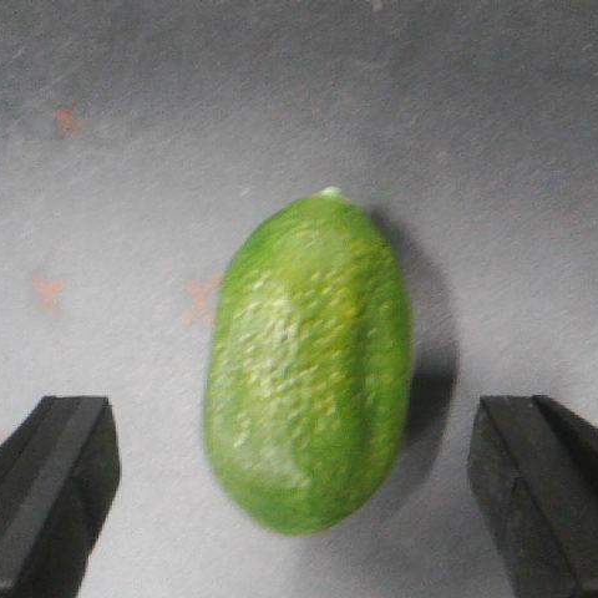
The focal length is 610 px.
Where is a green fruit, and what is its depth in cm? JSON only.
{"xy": [307, 391], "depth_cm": 12.9}
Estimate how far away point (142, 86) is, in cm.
19.5
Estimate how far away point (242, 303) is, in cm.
13.9
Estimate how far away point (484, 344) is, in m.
0.158
